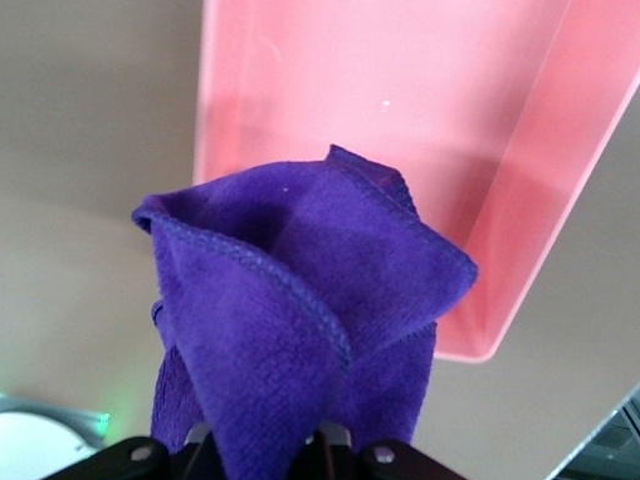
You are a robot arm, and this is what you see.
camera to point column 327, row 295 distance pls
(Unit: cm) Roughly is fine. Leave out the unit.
15
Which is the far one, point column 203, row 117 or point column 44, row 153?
point column 44, row 153
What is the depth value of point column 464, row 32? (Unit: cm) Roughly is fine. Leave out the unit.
35
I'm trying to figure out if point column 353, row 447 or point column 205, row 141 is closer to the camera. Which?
point column 353, row 447
